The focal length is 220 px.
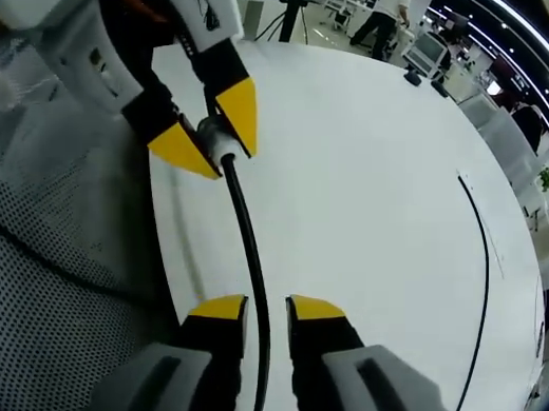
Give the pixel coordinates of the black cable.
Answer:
(244,218)

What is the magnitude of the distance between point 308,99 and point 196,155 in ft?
0.936

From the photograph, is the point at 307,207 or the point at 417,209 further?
the point at 417,209

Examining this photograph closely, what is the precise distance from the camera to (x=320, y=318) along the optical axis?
82 mm

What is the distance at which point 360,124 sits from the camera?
33.7cm

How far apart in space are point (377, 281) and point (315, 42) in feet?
11.493

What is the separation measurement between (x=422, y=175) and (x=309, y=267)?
0.904 feet

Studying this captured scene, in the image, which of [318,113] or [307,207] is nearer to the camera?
[307,207]

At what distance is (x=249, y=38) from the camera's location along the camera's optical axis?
1.670m

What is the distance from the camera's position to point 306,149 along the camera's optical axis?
275 millimetres

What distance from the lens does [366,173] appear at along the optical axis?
282 millimetres

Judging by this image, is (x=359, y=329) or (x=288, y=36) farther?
(x=288, y=36)

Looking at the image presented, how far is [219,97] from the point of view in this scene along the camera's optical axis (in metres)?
0.094

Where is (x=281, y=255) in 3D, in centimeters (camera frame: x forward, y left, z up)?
(20.2, -0.6, -4.6)

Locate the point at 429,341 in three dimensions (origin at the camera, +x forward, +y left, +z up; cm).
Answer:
(18.5, -19.0, -16.9)

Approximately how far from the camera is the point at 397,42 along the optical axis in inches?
98.07

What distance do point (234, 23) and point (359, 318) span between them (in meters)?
0.244

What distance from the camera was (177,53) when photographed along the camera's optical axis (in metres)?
0.332
